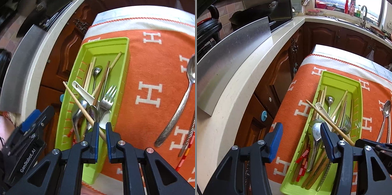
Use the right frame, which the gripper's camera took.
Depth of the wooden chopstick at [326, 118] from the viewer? Maybe 0.180m.
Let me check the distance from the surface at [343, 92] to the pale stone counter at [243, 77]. ~0.262m
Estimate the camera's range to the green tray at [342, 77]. Estimated at 0.229m.
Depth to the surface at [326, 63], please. 0.324m or so.
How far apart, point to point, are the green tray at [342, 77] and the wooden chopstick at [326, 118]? 0.130m
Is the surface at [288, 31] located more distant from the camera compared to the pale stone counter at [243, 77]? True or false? true
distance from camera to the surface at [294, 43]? Approximately 0.488m.
